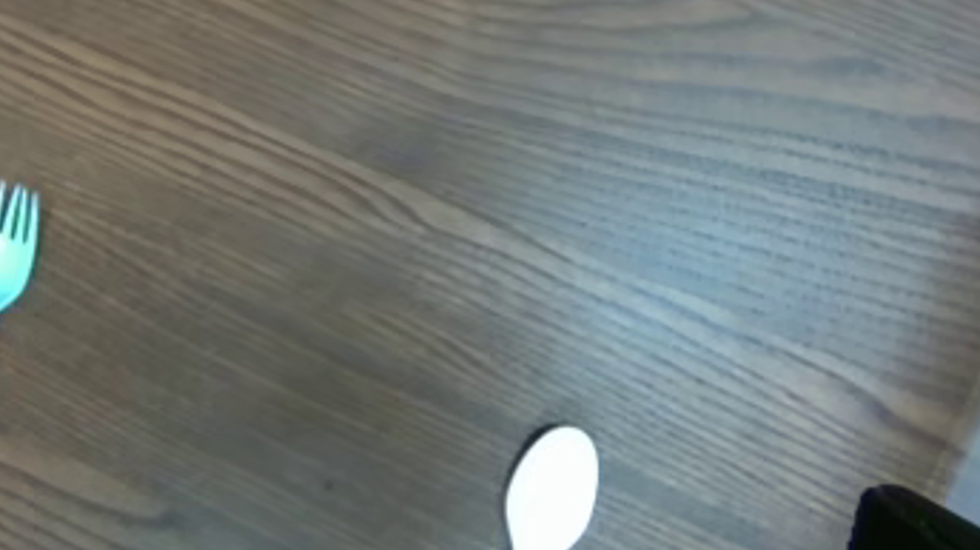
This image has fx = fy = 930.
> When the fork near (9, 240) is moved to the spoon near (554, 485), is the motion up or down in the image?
down
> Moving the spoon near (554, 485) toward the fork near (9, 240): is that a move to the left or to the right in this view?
left
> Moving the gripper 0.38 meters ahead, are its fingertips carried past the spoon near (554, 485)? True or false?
true
